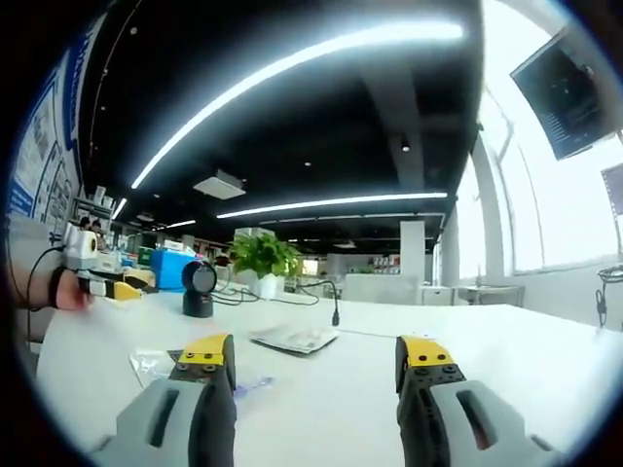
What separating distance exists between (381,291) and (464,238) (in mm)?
2877

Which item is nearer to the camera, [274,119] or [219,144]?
[274,119]

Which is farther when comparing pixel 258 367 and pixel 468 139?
pixel 468 139

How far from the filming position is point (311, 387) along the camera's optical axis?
0.605 feet

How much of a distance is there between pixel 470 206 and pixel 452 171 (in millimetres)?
725

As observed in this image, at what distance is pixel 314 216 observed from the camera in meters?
5.179

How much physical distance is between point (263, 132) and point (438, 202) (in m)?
3.776

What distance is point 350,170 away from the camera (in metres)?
3.394

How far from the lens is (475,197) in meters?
2.425

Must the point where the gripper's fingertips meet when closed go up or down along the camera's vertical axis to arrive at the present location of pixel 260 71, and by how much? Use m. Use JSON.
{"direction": "up", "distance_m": 1.629}

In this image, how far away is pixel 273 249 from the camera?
35.68 inches

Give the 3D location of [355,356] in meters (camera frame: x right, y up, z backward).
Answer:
(0.051, -0.186, -0.290)

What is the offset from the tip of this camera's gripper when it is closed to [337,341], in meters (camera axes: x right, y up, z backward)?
(0.015, -0.143, -0.240)

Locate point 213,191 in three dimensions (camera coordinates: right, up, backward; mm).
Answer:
(-2420, 1077, -3984)

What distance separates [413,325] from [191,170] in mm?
4448

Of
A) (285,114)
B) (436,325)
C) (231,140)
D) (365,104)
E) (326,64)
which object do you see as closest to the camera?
(436,325)

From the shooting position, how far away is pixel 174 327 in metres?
0.284

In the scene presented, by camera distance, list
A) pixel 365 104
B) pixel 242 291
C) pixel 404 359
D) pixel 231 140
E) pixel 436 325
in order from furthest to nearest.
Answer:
pixel 231 140 > pixel 365 104 > pixel 242 291 > pixel 436 325 > pixel 404 359

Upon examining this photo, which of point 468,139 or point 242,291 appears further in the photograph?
point 468,139

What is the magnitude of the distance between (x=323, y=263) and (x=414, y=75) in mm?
4355

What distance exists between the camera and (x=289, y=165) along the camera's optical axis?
11.049 ft

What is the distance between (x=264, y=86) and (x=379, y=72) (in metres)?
1.273

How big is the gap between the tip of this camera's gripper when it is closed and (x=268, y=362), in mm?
184

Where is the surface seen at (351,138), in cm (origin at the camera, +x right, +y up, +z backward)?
(39.2, 142.9, -264.0)

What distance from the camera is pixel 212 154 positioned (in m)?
2.987

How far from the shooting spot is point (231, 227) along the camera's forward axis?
5600 millimetres

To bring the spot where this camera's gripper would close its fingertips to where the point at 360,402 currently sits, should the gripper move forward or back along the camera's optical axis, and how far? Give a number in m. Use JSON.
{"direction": "forward", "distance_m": 0.028}
